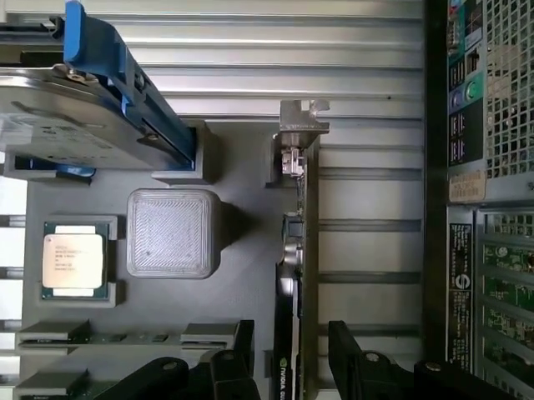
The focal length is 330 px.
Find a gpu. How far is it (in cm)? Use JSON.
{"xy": [302, 250], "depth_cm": 16.9}
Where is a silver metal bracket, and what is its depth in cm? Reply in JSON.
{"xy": [302, 124], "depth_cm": 12.4}
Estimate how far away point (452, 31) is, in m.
0.225
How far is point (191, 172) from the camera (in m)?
0.206
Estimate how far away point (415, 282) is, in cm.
24.7
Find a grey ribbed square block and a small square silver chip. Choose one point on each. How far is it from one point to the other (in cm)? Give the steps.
Grey ribbed square block: at (173, 233), depth ≈ 10.2 cm
Small square silver chip: at (74, 260), depth ≈ 22.6 cm
Offset across the image ≈ 10.8 cm
Depth offset = 22.6 - 10.2 = 12.4 cm
Straight-line distance = √(offset across the image² + depth offset²) = √(10.8² + 12.4²) = 16.4 cm
